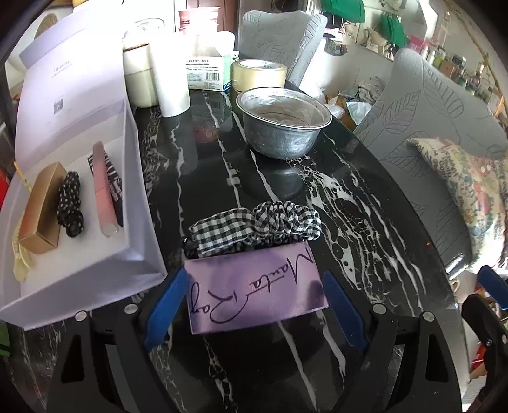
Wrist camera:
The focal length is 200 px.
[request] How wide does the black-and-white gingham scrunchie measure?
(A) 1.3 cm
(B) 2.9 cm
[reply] B
